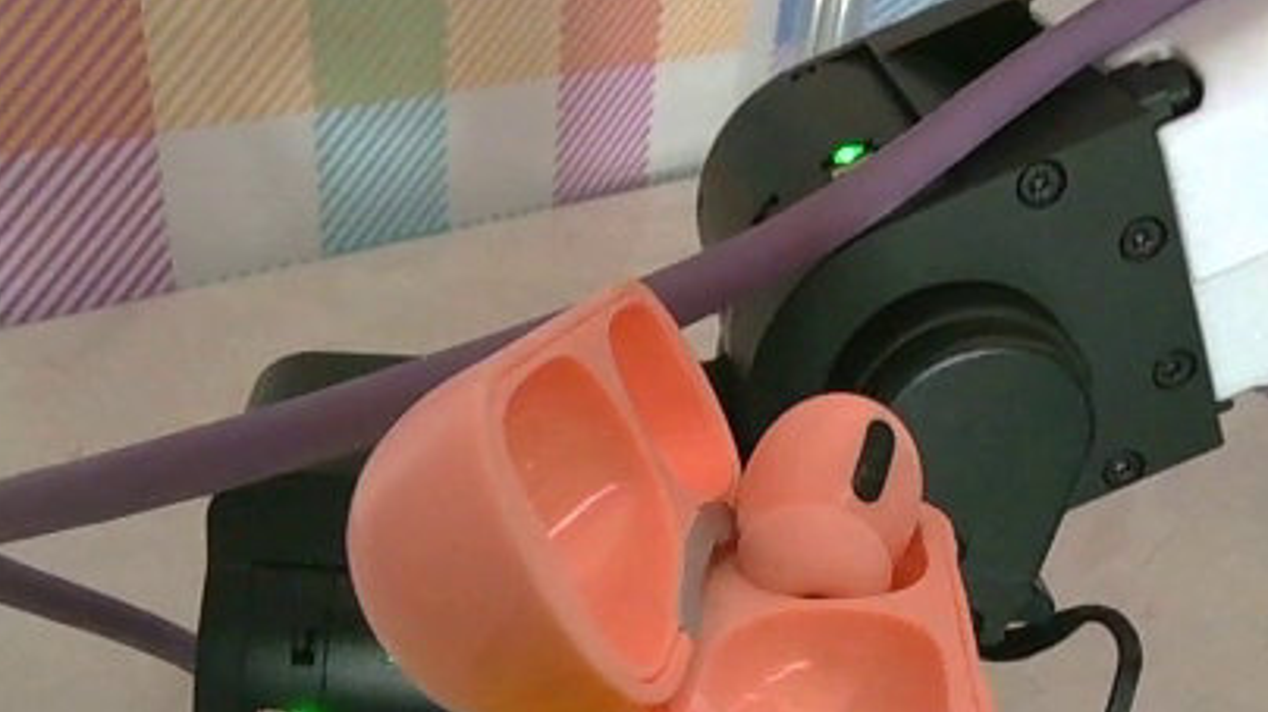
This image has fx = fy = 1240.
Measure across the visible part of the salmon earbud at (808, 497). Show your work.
Actual size ≈ 1.5 cm
Endpoints: (739, 497), (918, 497)
Apparent size = 918 - 739 = 179 px
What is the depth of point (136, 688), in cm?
42.1
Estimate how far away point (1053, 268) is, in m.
0.158
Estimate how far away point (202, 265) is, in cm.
67.9
